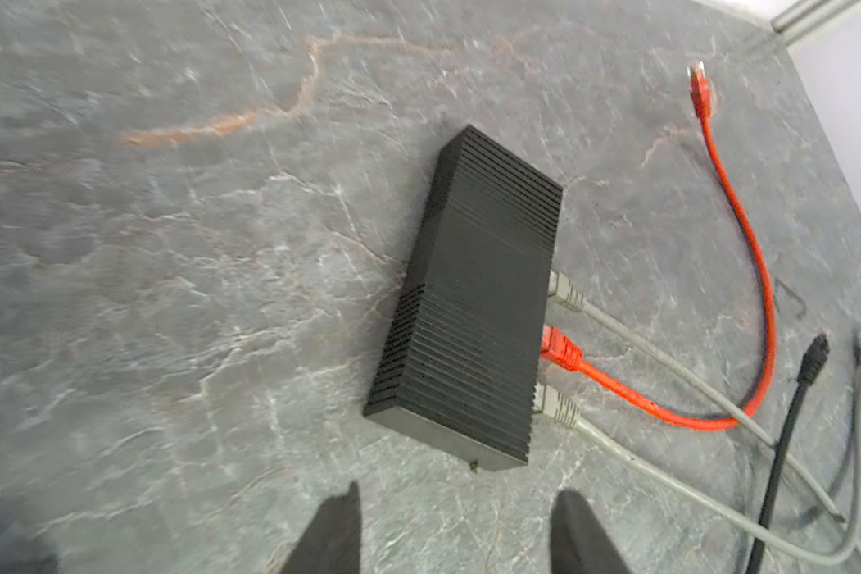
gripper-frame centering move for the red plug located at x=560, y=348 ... 6 centimetres to the right, 9 centimetres down
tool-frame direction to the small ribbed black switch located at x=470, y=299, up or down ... down
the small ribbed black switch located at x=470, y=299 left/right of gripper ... right
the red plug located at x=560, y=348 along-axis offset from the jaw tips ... 16 centimetres
